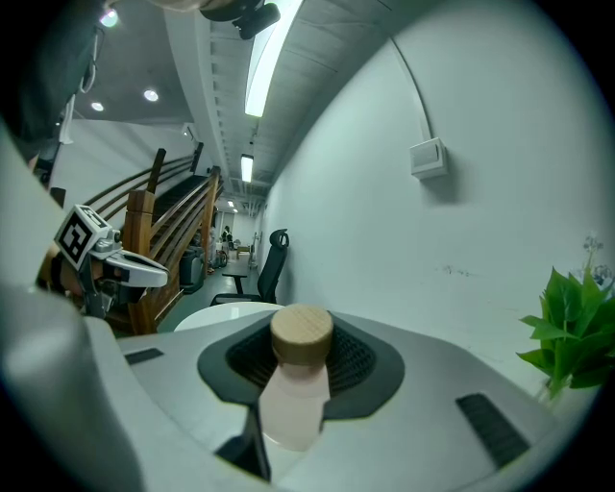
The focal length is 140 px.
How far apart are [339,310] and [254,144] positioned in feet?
9.276

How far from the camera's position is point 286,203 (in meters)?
1.701

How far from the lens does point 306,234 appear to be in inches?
40.42

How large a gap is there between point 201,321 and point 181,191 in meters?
4.432

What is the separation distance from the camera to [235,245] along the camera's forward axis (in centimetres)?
408.2

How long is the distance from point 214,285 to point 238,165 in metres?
2.751

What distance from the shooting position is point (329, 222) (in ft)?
2.468

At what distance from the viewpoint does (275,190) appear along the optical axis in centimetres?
269.0

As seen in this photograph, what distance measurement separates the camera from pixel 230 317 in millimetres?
508

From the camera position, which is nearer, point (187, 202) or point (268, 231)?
point (187, 202)

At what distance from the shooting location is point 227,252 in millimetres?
3819

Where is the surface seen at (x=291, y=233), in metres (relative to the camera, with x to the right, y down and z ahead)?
(-0.154, -0.097, 1.359)

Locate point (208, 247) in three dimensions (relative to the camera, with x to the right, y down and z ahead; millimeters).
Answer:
(-2089, 69, 2676)

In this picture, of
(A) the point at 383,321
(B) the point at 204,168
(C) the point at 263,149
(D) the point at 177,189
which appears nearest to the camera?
(A) the point at 383,321

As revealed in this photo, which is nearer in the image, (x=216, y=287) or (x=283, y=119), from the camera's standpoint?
(x=283, y=119)

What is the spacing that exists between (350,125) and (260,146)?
2.235 metres

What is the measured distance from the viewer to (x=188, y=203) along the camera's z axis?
1733 millimetres

